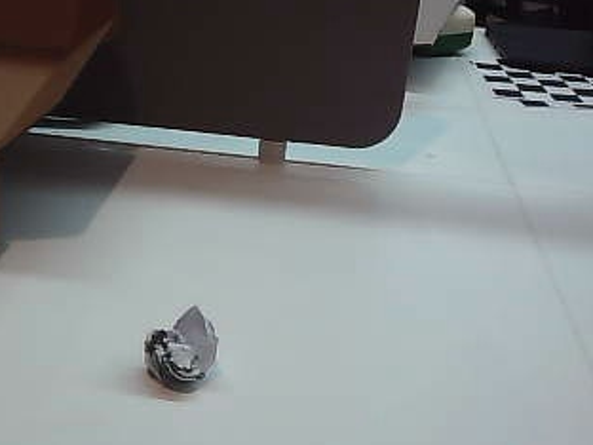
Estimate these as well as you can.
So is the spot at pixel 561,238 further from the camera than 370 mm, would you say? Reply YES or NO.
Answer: YES
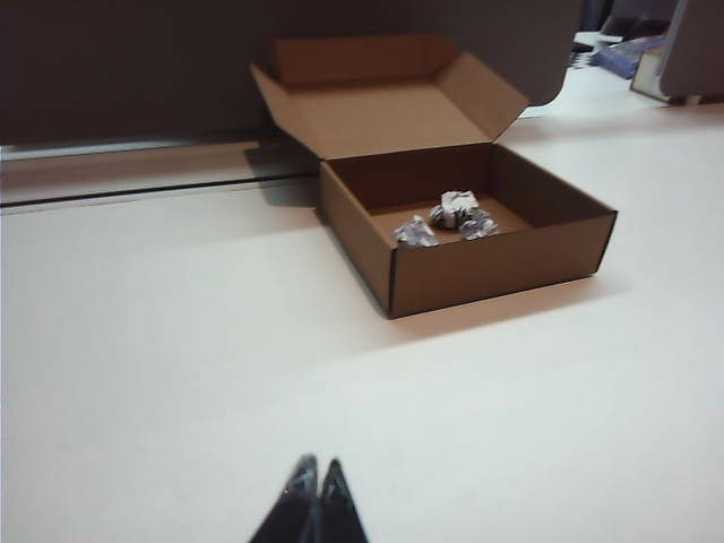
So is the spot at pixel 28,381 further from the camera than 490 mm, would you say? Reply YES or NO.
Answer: NO
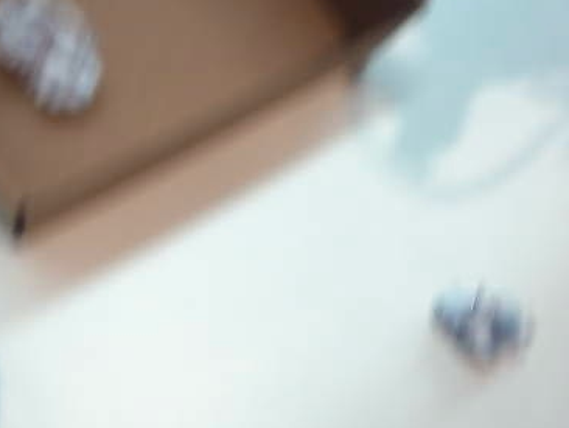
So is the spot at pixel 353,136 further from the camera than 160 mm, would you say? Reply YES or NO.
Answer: YES
